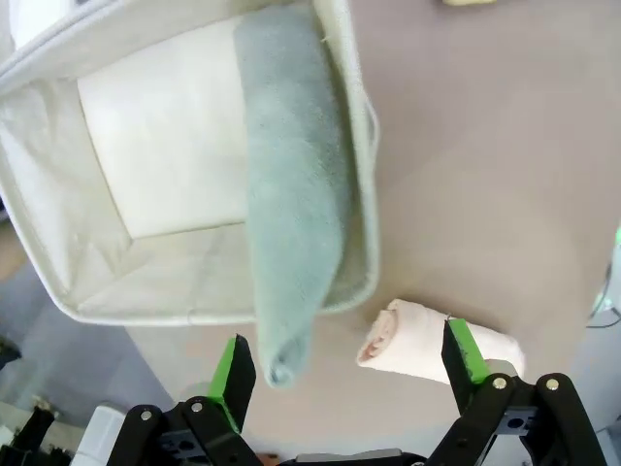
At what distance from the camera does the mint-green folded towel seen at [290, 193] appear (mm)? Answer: 189 mm
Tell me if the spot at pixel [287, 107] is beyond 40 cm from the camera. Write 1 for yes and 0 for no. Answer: 0
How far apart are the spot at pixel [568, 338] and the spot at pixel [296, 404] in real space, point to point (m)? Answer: 0.458 m
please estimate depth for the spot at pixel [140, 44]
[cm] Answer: 24.7 cm
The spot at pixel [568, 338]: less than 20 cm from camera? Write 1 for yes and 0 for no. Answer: 0
